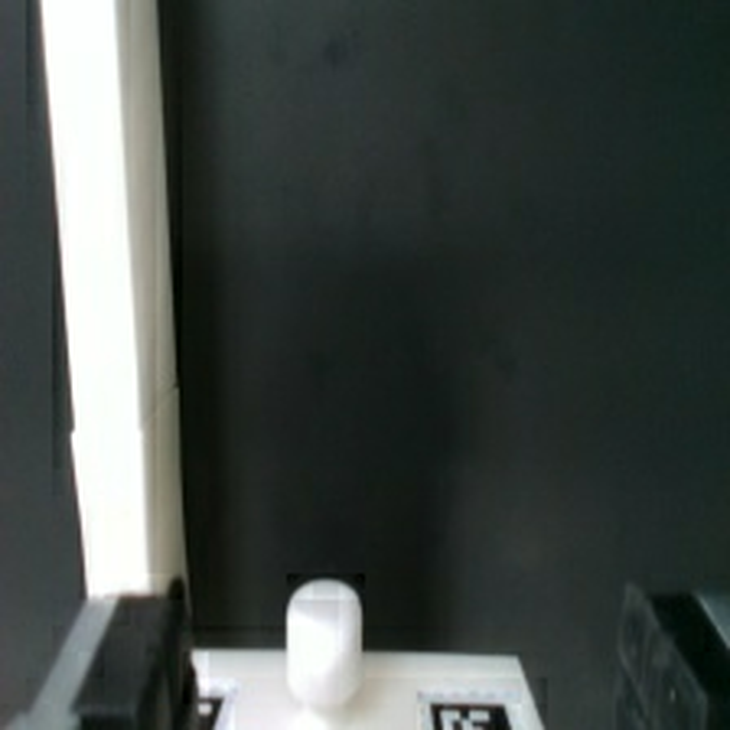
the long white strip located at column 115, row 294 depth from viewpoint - 15.1 centimetres
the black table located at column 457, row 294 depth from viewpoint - 18.1 centimetres
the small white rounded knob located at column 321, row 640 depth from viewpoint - 12.2 centimetres
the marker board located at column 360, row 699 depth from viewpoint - 13.6 centimetres
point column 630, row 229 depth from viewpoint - 17.9 centimetres
